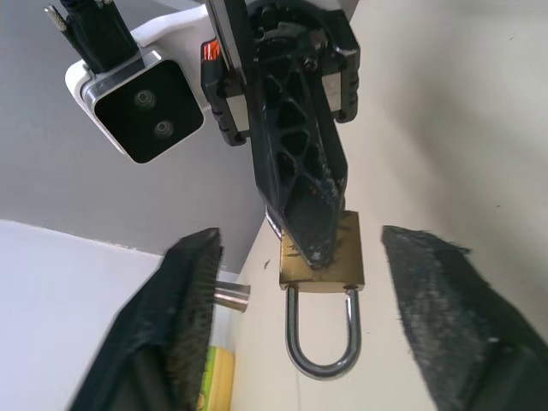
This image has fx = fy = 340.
Q: As seen in the photo, which lies farther from the camera: the point at (527, 324) or the brass padlock near (348, 258)?
A: the brass padlock near (348, 258)
Q: Give me the depth of the point at (473, 282).
A: 67 mm
Q: quick q: the point at (307, 30) under 300 mm from the cam?
A: yes
Q: What distance is the point at (264, 88) from the camera at?
A: 107 mm
Q: Depth check: which is nearer the camera, the point at (122, 106) or the point at (326, 175)?
A: the point at (326, 175)
Q: How far away from the viewer does the point at (293, 29) sit?
A: 121 mm
